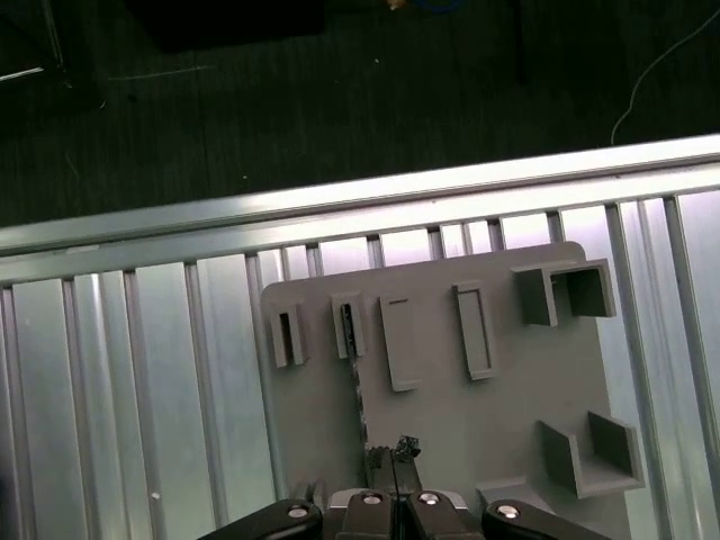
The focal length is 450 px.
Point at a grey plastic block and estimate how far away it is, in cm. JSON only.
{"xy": [609, 469], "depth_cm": 25.3}
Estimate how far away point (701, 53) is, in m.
1.15
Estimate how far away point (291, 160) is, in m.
1.10
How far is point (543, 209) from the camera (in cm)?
29.3
